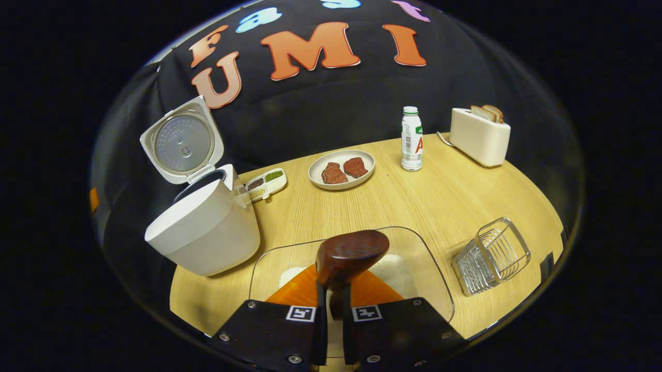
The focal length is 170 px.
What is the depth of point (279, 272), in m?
0.26
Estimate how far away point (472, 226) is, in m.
0.23
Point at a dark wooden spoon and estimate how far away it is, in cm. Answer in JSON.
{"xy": [348, 265], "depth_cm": 6.9}
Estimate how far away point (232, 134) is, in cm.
63.1
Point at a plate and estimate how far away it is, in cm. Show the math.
Location: (339, 156)
Opposite edges: (309, 176), (374, 163)
Size in pixels = sqrt((374 - 309)^2 + (176 - 163)^2) = 66 px
Actual size ≈ 20.7 cm
Depth = focal length * actual size / size in pixels = 170 * 20.7 / 66 = 53.3 cm
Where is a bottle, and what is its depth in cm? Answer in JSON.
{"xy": [412, 128], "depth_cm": 35.6}
